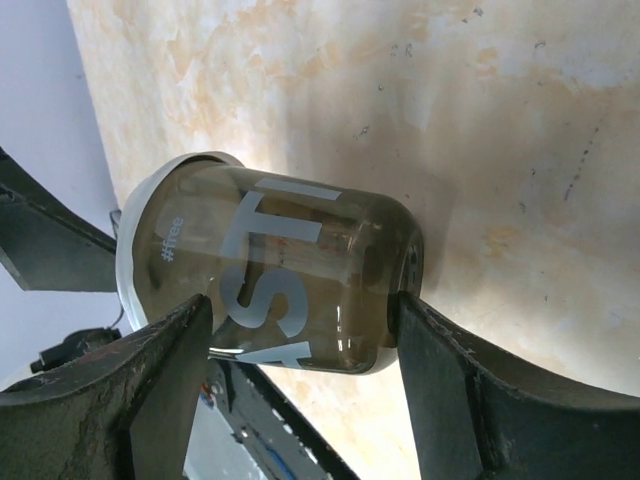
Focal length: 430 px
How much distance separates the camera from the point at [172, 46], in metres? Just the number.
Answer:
0.311
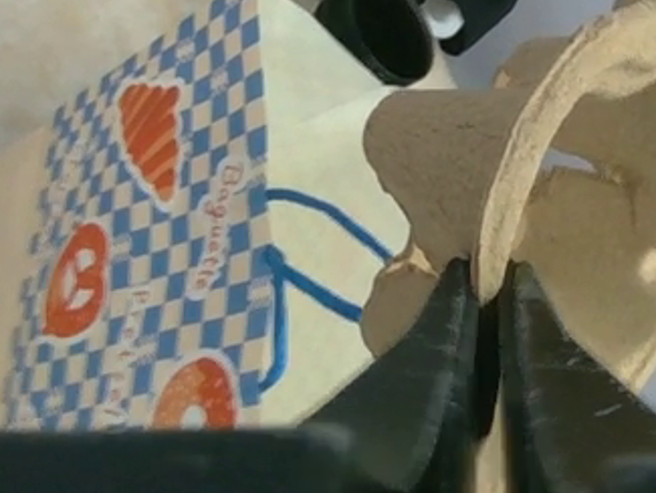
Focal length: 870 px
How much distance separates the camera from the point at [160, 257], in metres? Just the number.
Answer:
0.374
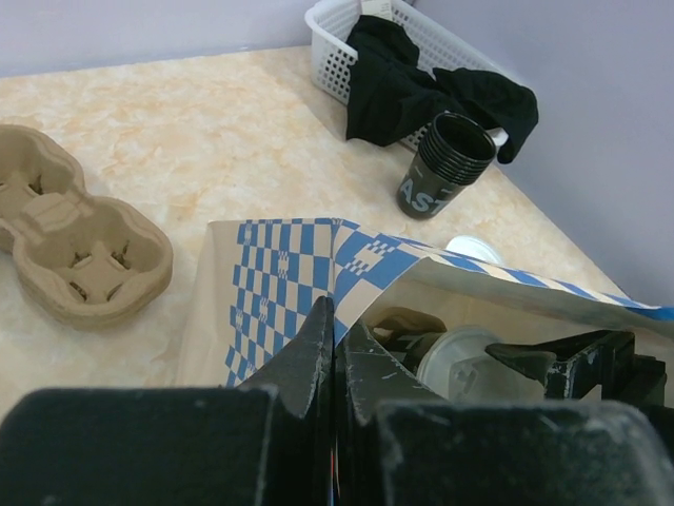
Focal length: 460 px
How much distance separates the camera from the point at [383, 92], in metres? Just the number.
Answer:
0.632
